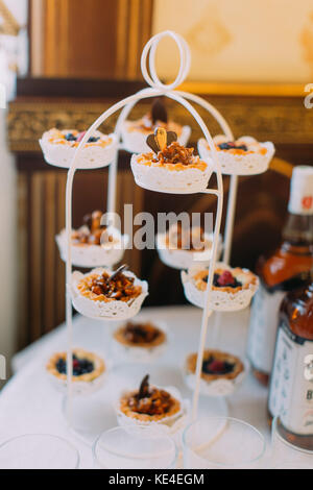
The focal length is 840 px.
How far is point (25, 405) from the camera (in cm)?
98.8
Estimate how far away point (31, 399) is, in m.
1.000
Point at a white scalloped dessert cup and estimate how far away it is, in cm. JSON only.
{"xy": [170, 177], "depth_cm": 81.7}
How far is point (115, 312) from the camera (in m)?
0.879
